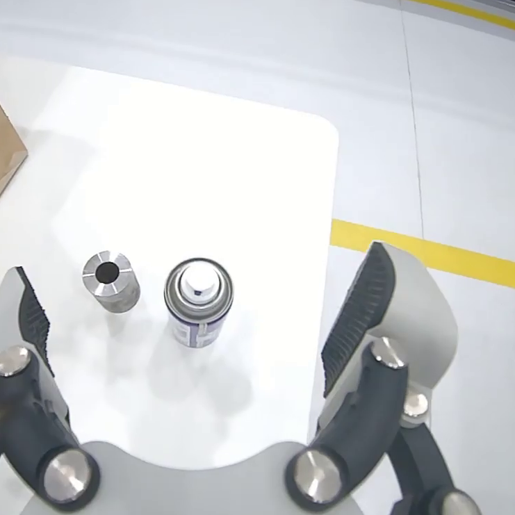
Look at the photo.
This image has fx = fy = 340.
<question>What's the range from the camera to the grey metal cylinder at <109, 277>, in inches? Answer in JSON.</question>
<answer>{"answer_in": 10.3}</answer>
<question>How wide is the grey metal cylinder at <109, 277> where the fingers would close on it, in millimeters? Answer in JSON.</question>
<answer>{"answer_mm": 35}</answer>
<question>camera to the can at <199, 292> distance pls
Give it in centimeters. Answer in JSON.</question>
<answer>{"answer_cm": 21.3}</answer>
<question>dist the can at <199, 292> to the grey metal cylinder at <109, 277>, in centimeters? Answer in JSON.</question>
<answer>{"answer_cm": 8.6}</answer>
